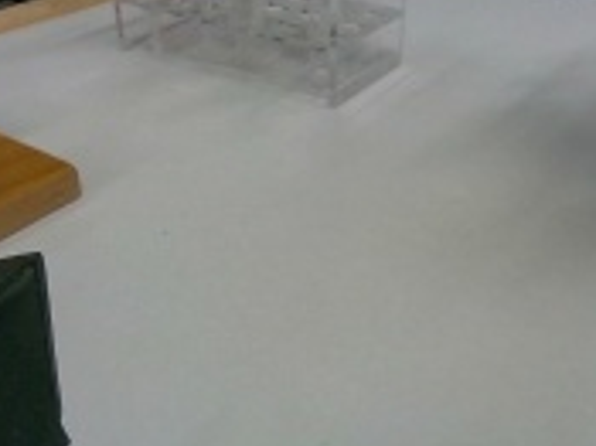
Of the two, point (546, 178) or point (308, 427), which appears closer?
point (308, 427)

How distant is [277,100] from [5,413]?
0.339m

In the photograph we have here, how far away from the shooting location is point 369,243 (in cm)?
29.4

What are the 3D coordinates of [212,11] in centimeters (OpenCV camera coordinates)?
(-4.8, -11.9, 42.9)

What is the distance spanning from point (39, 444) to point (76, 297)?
0.611ft

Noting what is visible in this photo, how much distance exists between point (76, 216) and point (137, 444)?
127 millimetres

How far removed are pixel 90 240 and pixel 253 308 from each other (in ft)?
0.255

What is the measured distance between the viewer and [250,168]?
13.56 inches

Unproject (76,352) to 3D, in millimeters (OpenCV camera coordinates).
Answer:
(-71, 42, 242)

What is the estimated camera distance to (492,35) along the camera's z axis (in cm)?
49.8

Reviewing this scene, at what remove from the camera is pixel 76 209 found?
1.030 ft

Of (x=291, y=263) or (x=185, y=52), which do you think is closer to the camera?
(x=291, y=263)

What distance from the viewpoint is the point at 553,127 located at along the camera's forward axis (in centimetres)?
38.0

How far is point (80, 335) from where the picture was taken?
0.248m

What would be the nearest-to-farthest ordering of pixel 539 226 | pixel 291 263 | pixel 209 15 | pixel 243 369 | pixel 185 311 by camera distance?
pixel 243 369, pixel 185 311, pixel 291 263, pixel 539 226, pixel 209 15

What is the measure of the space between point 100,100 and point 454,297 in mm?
233

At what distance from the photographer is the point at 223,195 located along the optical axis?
12.72 inches

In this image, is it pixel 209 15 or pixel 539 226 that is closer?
pixel 539 226

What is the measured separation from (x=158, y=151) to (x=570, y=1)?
369mm

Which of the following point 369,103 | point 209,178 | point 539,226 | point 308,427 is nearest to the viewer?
point 308,427

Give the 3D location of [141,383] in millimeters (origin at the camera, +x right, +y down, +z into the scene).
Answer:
(-48, 50, 230)

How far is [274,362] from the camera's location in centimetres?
23.7

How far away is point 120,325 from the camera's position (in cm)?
25.3
